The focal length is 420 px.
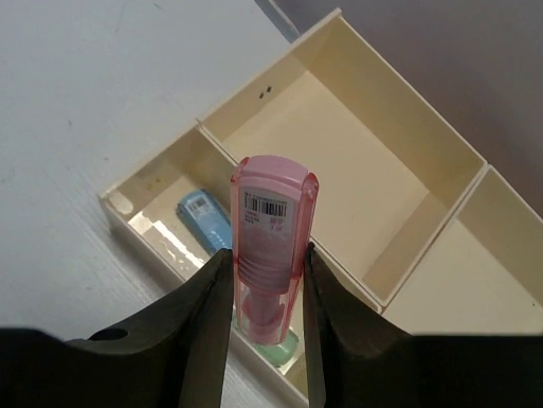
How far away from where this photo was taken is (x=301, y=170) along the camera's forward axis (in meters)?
0.127

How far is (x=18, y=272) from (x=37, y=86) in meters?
0.138

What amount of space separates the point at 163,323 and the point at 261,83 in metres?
0.242

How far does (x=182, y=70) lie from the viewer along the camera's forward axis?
348mm

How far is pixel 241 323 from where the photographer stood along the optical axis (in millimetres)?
161

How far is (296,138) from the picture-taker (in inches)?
14.02

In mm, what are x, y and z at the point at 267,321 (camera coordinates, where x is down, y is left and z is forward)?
(44, 2, 156)

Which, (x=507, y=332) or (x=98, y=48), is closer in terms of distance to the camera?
(x=98, y=48)

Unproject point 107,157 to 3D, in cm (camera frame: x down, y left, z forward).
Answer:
(-3.4, 12.1, 31.0)

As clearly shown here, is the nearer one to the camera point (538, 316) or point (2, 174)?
point (2, 174)

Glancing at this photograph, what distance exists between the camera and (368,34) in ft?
1.193

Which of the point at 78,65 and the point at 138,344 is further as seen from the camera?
the point at 78,65

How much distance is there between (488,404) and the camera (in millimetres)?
30

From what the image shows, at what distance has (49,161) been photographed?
29.8 cm

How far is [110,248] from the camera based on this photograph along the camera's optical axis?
0.292 m

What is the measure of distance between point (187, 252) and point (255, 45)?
19.8 cm

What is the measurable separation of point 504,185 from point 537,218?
3.7 centimetres

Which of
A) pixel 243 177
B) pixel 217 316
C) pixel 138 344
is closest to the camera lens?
pixel 138 344

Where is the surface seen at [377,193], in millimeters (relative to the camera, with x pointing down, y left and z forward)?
(-9, -93, 361)

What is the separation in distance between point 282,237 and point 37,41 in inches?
11.59

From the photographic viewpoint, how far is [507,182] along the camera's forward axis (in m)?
0.347

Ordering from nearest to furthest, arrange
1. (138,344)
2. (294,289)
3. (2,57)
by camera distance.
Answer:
1. (138,344)
2. (294,289)
3. (2,57)

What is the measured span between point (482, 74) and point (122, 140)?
0.902 ft
